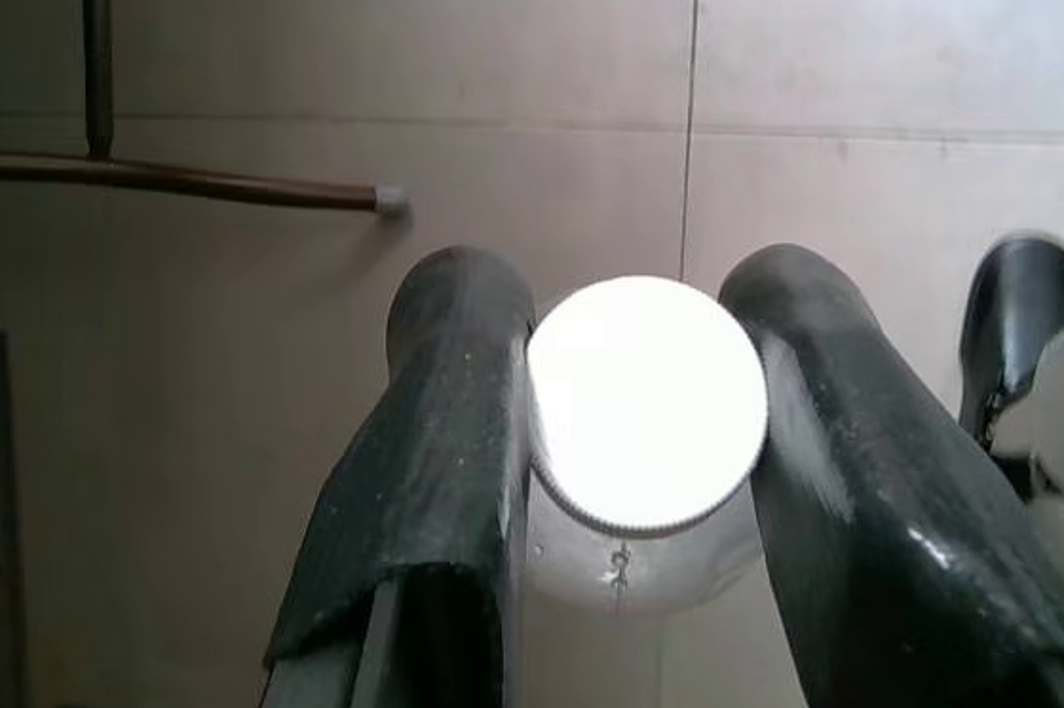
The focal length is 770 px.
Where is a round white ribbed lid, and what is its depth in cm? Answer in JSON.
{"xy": [650, 386], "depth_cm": 8.2}
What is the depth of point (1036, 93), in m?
0.566
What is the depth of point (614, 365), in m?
0.083
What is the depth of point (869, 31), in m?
0.585
